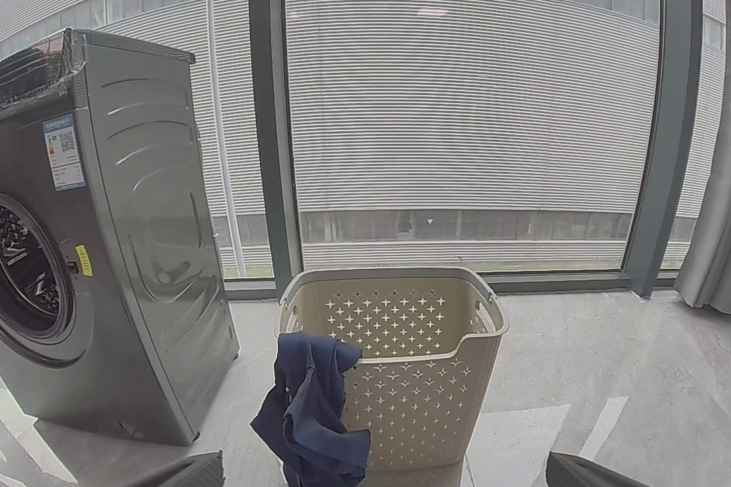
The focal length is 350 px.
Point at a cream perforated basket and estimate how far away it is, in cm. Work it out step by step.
Pixel: (426, 330)
Opposite edges: (391, 268), (394, 470)
Apparent size = √((394 − 391)² + (470 − 268)²) = 202 px
True size ≈ 41.2 cm
Depth = focal length × true size / apparent size = 350 × 41.2 / 202 = 71.4 cm
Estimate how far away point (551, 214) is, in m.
1.28
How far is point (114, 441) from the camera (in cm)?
68.0
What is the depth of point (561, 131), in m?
1.13
